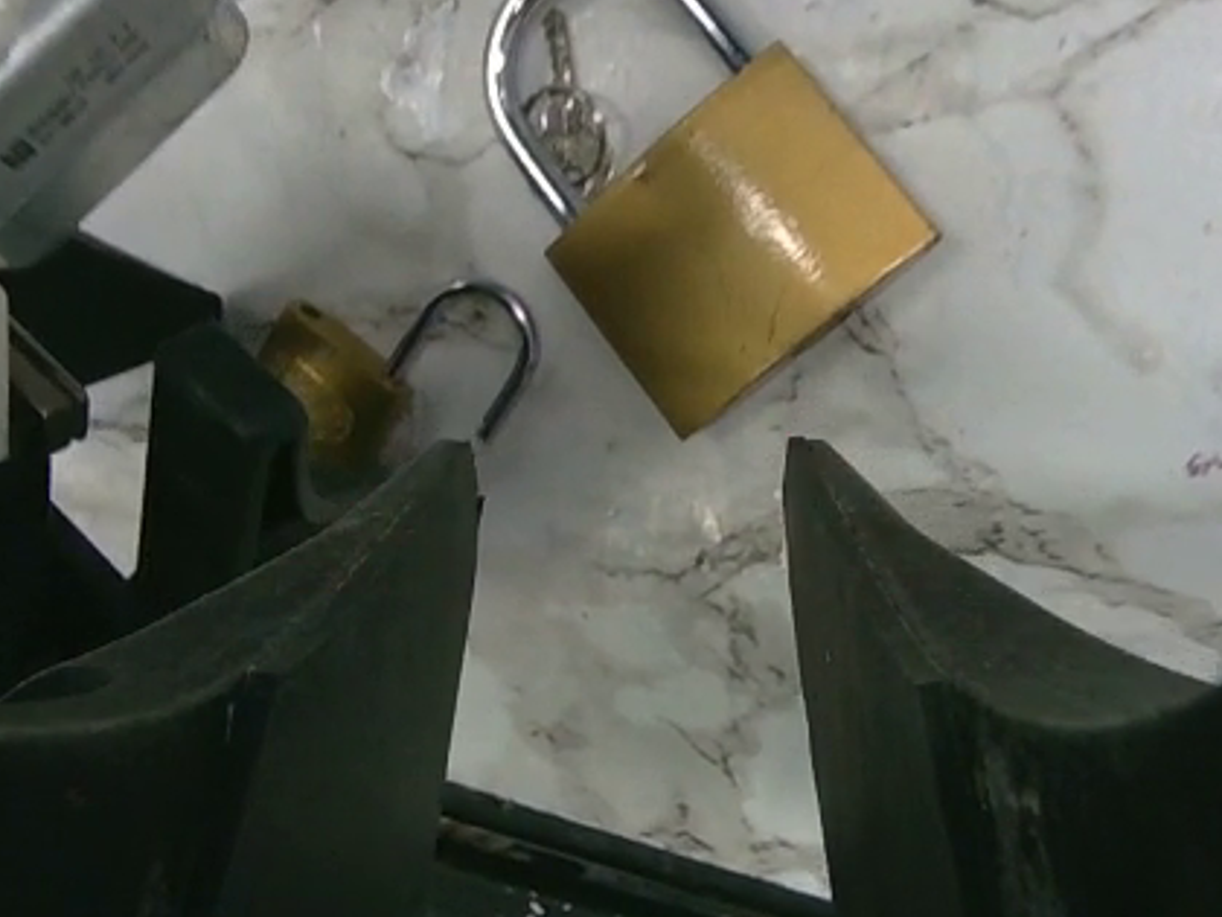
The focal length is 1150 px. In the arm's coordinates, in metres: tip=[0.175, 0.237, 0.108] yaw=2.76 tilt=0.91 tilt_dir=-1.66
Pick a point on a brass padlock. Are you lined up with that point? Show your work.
Brass padlock: at (757, 225)
Going straight down, the gripper lands at: (814, 407)
Offset right in the picture ≈ -0.005 m
Offset up in the picture ≈ 0.037 m
Picture right, in the arm's axes = (cos(yaw), sin(yaw)) = (cos(2.76), sin(2.76)) = (-0.928, 0.372)
Picture up, in the arm's axes = (-sin(yaw), cos(yaw)) = (-0.372, -0.928)
Move = offset right × picture right + offset up × picture up = -0.005 × (-0.928, 0.372) + 0.037 × (-0.372, -0.928) = (-0.009, -0.036) m
Goal = tip + move = (0.175, 0.237) + (-0.009, -0.036) = (0.166, 0.201) m
Length of the move = √((-0.009)² + (-0.036)²) = 0.037 m
Lined up (within 0.02 m)? 0.037 ≥ 0.02, so no
